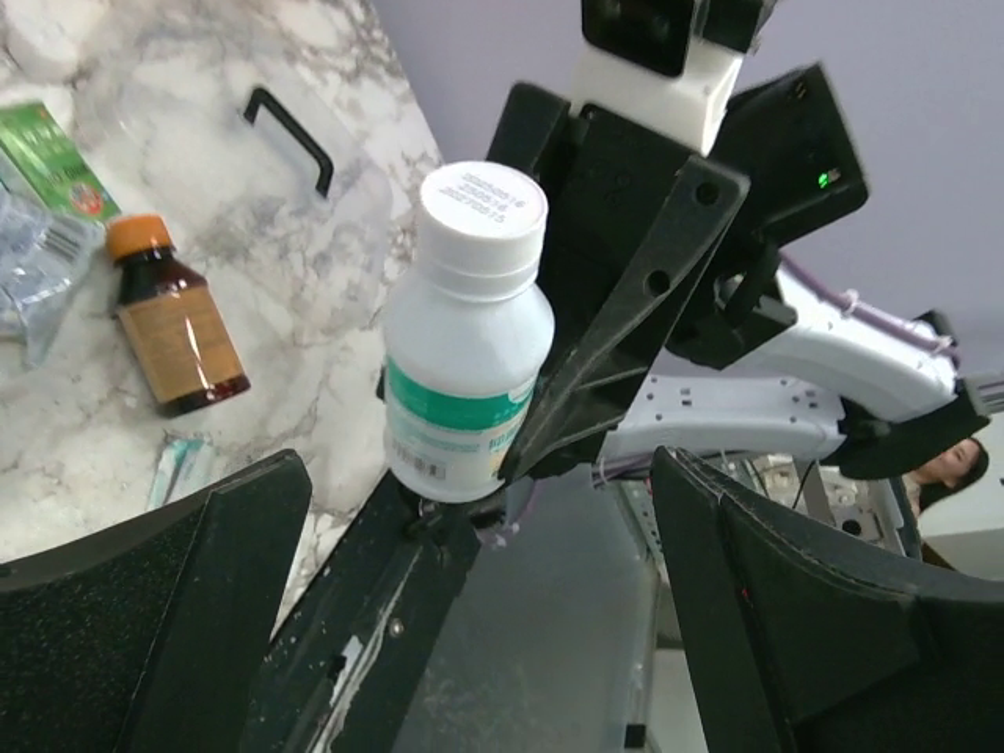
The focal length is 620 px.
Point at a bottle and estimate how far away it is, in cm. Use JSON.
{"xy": [468, 353], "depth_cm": 14.7}
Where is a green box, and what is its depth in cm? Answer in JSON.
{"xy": [55, 157], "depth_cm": 28.0}
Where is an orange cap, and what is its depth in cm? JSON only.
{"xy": [138, 236], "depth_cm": 29.8}
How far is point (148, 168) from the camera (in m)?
0.347
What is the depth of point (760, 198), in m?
0.290
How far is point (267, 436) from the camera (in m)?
0.380
